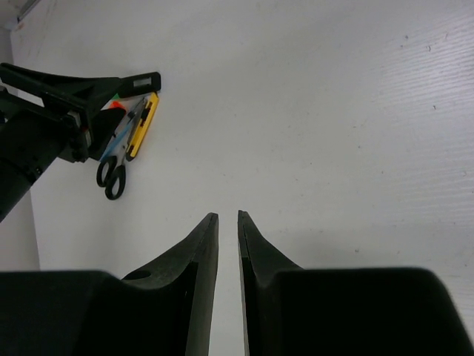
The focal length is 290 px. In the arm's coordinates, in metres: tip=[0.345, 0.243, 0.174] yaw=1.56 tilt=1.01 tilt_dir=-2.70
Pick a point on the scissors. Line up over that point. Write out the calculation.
Scissors: pixel (112, 178)
Where the gripper would land: (325, 198)
Error right in the picture ≈ -0.315 m
Error up in the picture ≈ 0.021 m
Picture right, in the arm's axes = (cos(yaw), sin(yaw)) = (cos(1.56), sin(1.56)) = (0.011, 1.000)
Picture up, in the arm's axes = (-sin(yaw), cos(yaw)) = (-1.000, 0.011)
Move = error right * picture right + error up * picture up = -0.315 * (0.011, 1.000) + 0.021 * (-1.000, 0.011) = (-0.024, -0.315) m
New position = tip + move = (0.345, 0.243) + (-0.024, -0.315) = (0.321, -0.072) m
Length of the move = sqrt((-0.024)^2 + (-0.315)^2) = 0.316 m
Lined up to begin with (within 0.02 m)? 0.316 >= 0.02, so no
